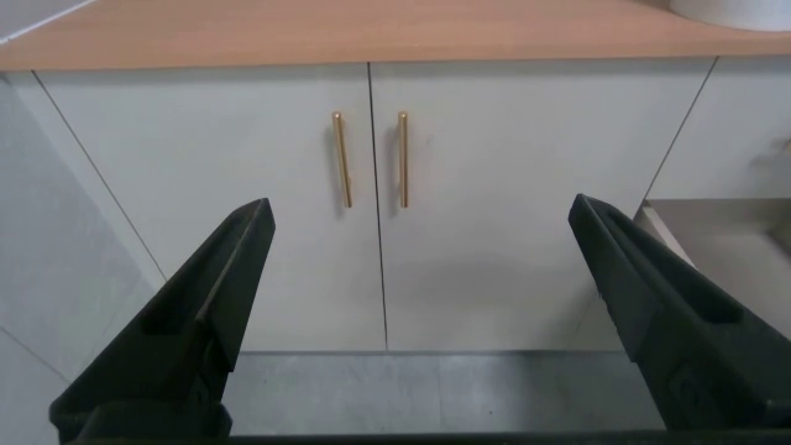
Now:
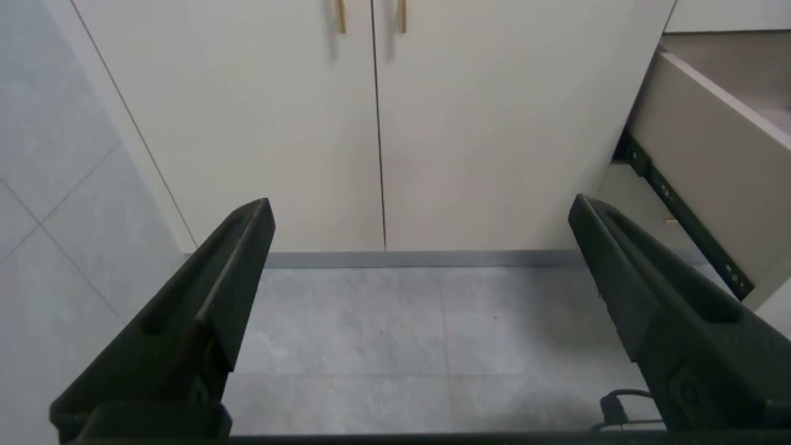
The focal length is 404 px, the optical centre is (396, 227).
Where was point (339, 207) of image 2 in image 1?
[343, 318]
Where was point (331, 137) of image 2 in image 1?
[337, 271]
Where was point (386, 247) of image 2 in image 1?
[387, 347]
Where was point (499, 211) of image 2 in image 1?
[495, 322]
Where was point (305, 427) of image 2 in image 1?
out of view
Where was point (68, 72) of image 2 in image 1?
[93, 231]
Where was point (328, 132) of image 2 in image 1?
[334, 267]
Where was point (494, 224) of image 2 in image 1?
[491, 331]
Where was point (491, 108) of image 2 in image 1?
[487, 251]
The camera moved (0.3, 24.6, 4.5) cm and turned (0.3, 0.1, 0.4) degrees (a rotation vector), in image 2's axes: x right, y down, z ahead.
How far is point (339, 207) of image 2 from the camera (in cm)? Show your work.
Same point in image 1: (343, 318)
Lens distortion: small
With the camera's turn undone = (343, 318) rotated by (-0.3, -0.1, -0.4) degrees = (343, 321)
Shift in y = 321 - 207 = 114 px
Pixels from centre = 321 - 227 = 94 px
Depth = (focal length * move down - pixels from centre * move ahead) / shift = (404 * 24.6 - 94 * 4.5) / 114 = (9938.4 - 423) / 114 = 9515.4 / 114 = 83.5 cm
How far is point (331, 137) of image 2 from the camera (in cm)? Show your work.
Same point in image 1: (337, 271)
Lens distortion: small
With the camera's turn undone = (337, 271) rotated by (-0.3, -0.1, -0.4) degrees = (337, 274)
Shift in y = 274 - 137 = 137 px
Pixels from centre = 274 - 227 = 47 px
Depth = (focal length * move down - pixels from centre * move ahead) / shift = (404 * 24.6 - 47 * 4.5) / 137 = (9938.4 - 211.5) / 137 = 9726.9 / 137 = 71.0 cm
